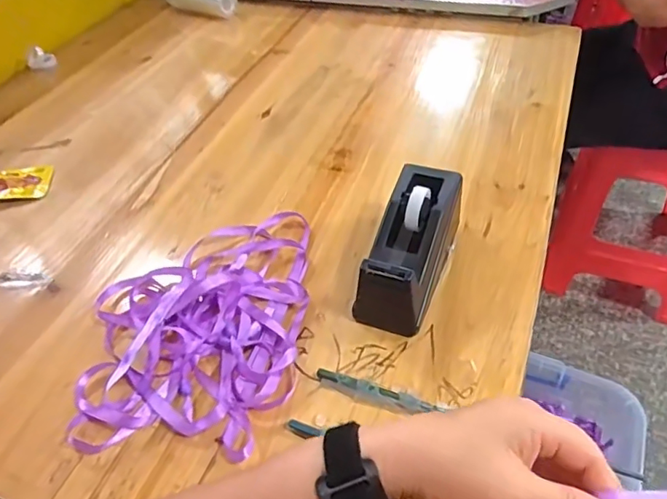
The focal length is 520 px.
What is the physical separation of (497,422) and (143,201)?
46.9 centimetres

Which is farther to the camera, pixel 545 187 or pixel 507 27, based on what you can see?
pixel 507 27

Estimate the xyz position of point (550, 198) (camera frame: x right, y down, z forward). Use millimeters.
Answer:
(232, -54, 550)

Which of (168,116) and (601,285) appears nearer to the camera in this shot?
(168,116)

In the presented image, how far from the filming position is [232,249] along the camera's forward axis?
1.733ft

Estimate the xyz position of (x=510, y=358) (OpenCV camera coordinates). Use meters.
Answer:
(0.144, 0.089, 0.424)

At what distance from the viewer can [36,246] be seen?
23.85 inches

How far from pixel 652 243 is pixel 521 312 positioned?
1.20 metres

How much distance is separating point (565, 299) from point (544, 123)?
813mm

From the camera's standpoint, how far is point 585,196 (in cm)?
115.3

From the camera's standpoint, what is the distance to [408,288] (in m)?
0.41

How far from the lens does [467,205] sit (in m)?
0.55

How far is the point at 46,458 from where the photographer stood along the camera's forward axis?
40.7cm

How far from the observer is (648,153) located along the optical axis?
1099mm

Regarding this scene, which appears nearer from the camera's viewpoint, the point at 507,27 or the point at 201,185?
the point at 201,185

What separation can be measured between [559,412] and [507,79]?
1.983ft

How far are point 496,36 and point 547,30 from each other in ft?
0.25

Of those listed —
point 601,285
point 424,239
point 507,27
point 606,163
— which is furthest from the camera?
point 601,285

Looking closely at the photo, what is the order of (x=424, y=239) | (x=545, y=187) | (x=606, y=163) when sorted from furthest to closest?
(x=606, y=163) > (x=545, y=187) > (x=424, y=239)

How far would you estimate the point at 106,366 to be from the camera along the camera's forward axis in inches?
17.49

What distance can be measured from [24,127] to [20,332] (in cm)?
41.6

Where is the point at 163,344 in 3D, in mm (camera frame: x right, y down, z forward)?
(-145, 81, 453)

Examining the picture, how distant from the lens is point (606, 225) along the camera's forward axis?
4.929ft
